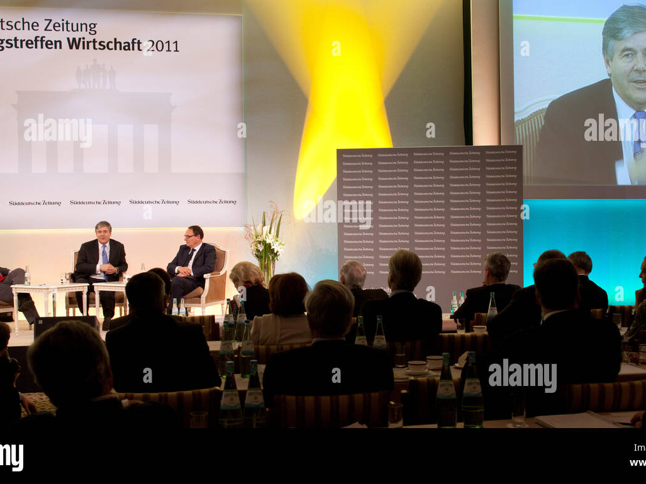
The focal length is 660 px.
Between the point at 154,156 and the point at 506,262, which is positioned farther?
the point at 154,156

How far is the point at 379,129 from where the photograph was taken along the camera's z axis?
8.82 metres

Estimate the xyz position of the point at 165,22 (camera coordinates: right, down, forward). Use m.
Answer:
(-2.01, -2.80, 8.48)

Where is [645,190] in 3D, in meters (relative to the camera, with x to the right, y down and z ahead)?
(4.14, -0.66, 8.41)

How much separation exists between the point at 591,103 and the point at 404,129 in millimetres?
2395

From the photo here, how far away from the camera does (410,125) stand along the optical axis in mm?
8844

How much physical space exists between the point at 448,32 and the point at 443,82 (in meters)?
0.67

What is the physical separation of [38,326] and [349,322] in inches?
117

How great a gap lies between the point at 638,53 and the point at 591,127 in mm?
1170

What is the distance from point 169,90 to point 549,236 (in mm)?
5298

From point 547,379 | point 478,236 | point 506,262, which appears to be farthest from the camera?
point 478,236

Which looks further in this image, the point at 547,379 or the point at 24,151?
the point at 24,151

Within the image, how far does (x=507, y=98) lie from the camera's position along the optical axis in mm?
8350

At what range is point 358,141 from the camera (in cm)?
880

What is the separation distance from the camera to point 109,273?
764 centimetres

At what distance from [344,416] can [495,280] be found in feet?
9.10

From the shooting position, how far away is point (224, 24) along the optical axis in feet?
28.1

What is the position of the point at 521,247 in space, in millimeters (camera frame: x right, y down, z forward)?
(2283, 69, 7550)

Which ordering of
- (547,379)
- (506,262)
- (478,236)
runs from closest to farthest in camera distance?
(547,379)
(506,262)
(478,236)

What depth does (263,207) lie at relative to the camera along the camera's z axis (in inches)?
342

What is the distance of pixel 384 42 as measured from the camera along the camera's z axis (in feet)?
29.0

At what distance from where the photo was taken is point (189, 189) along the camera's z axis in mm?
8554

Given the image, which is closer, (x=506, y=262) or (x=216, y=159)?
(x=506, y=262)
